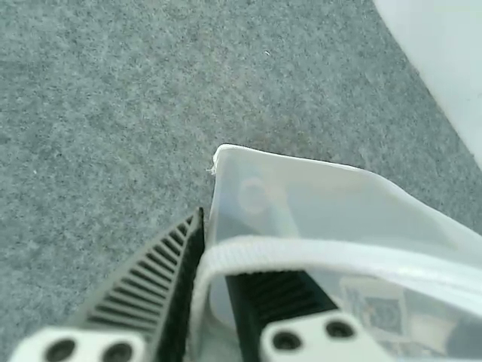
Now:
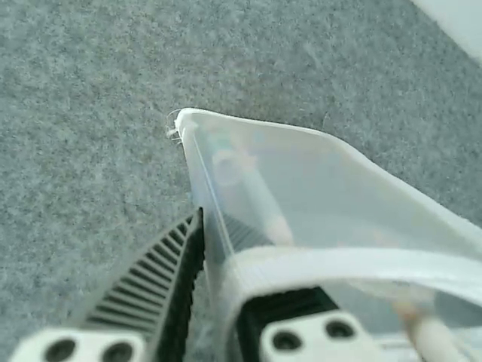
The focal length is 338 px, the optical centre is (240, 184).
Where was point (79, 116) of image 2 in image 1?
[153, 161]
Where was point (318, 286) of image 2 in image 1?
on the gripper
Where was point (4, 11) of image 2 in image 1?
[116, 50]
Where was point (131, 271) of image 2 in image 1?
on the gripper
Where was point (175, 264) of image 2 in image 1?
on the gripper
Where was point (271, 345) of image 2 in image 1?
on the gripper
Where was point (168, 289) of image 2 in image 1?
on the gripper
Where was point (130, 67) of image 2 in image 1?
[209, 129]
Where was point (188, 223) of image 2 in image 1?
on the gripper
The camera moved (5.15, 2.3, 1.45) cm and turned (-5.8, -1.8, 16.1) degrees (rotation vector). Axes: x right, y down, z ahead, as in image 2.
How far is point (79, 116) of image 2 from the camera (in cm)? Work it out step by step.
In image 1: (153, 161)
Lens distortion: small
With the camera's turn undone = (153, 161) rotated by (5.8, 1.8, -16.1) degrees = (156, 151)
Parallax in x = 156 − 79 = 77 px
Pixels from centre = 156 − 240 = -84 px
Depth = (focal length × move right − pixels from centre × move ahead) / parallax = (338 × 5.15 − (-84) × 1.45) / 77 = (1740.7 − (-121.8)) / 77 = 1862.5 / 77 = 24.2 cm
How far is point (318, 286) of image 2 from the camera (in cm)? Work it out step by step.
In image 1: it moves with the camera, so can't triangulate
Depth ≈ 9.2 cm
